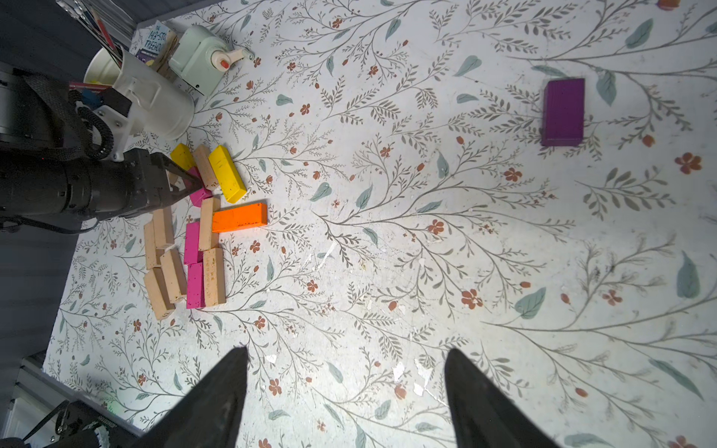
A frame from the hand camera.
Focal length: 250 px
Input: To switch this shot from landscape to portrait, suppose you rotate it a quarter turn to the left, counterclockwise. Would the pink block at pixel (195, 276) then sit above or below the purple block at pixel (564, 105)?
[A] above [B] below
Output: B
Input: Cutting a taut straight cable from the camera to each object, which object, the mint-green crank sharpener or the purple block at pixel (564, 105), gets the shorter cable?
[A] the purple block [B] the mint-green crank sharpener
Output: A
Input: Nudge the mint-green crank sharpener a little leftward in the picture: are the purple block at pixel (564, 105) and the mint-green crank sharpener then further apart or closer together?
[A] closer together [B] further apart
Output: B
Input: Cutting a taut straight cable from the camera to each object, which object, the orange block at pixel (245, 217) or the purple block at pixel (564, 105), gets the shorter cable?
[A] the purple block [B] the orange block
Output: A
